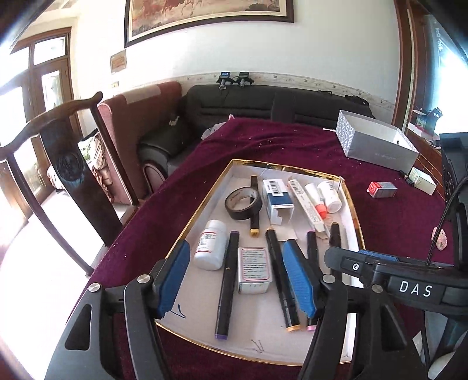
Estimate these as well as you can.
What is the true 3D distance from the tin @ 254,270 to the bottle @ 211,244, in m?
roughly 0.059m
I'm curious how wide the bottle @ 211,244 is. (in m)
roughly 0.035m
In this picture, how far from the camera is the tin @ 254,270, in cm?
roughly 17.5cm
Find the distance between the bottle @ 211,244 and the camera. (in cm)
roughly 20.1cm
